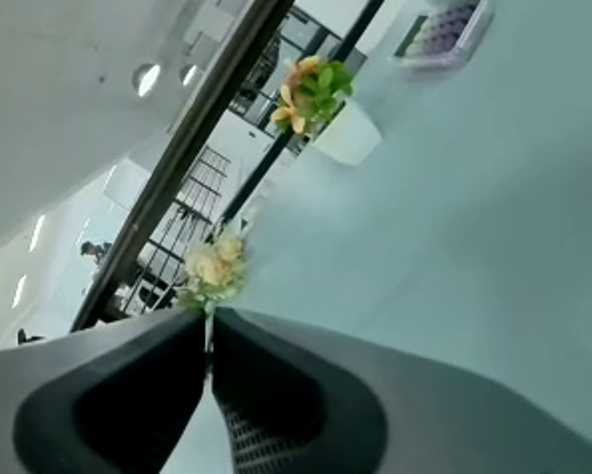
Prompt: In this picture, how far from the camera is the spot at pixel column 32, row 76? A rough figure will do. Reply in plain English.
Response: Estimated at 232 centimetres.

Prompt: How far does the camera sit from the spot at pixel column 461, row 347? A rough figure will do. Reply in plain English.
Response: Looks like 17 centimetres.

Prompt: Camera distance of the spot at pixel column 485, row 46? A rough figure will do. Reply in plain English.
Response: Its depth is about 25 centimetres.

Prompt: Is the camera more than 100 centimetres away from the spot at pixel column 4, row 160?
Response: yep

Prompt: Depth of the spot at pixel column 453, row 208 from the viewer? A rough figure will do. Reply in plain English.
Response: Maybe 23 centimetres.

